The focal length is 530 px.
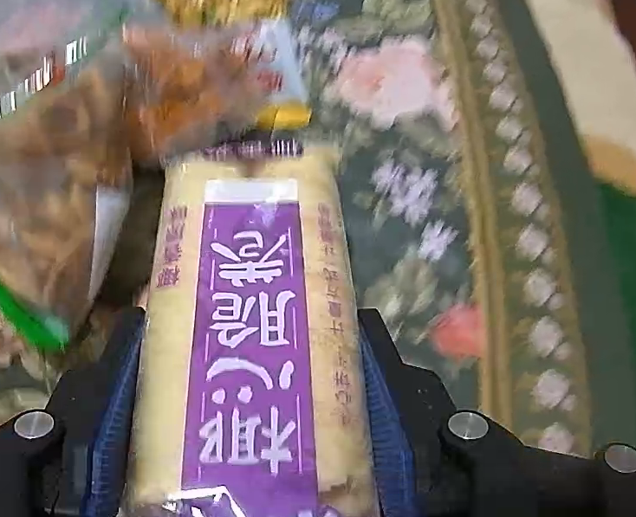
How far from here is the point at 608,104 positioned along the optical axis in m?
0.255

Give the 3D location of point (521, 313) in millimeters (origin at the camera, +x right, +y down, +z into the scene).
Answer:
(70, 20, 175)

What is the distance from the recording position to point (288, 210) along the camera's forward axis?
0.414 ft

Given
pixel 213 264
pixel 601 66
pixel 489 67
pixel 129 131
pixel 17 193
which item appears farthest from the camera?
pixel 601 66

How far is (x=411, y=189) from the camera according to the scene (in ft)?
0.659

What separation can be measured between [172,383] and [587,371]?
0.141 meters

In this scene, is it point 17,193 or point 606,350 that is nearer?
point 17,193

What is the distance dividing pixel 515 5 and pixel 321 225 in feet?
0.752

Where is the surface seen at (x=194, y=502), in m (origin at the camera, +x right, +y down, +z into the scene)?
(-0.018, 0.038, 0.075)

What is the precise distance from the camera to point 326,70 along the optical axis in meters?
0.237

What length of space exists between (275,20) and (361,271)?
112 millimetres

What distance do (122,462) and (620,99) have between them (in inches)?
12.02

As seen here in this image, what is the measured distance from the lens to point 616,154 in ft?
0.767

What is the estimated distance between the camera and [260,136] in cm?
21.4

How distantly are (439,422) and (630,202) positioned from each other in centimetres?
19.0

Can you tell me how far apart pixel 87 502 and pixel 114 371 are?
30 millimetres

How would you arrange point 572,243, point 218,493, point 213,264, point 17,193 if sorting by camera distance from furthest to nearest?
1. point 572,243
2. point 17,193
3. point 213,264
4. point 218,493

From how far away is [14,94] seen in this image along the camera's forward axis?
0.142m

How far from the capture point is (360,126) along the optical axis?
217mm

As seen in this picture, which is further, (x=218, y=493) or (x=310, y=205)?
(x=310, y=205)

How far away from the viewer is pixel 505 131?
0.707 feet

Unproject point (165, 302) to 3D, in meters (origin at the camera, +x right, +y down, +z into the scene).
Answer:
(-0.031, 0.009, 0.106)
